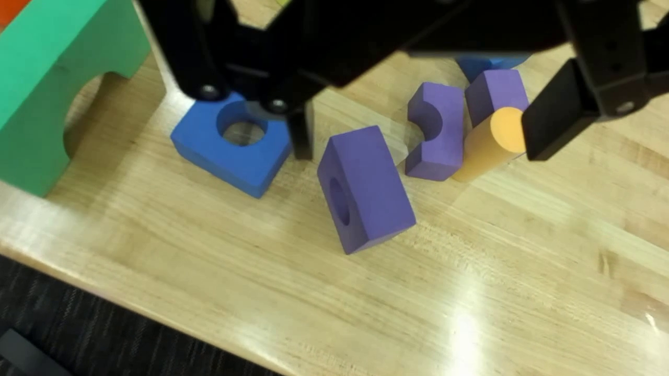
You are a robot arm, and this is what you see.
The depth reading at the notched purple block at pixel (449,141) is 241 millimeters.
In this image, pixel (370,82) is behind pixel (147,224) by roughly 59 millimeters.
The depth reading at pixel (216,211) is 224 millimeters.
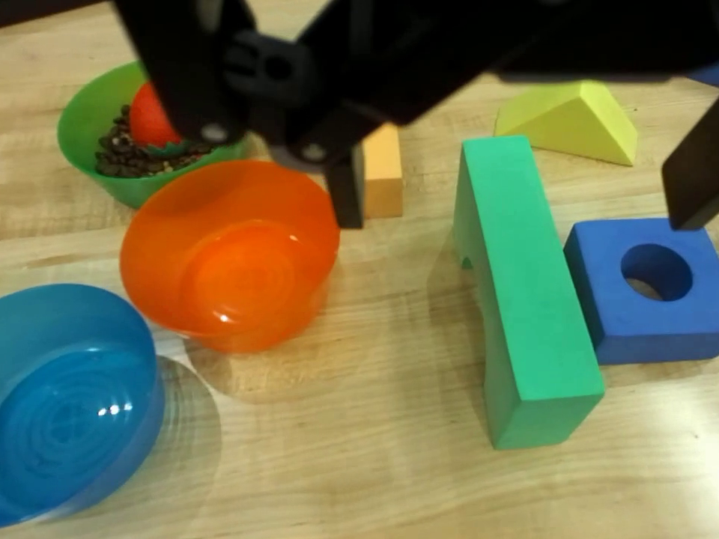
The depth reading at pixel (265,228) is 405 millimeters.
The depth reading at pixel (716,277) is 314 millimeters.
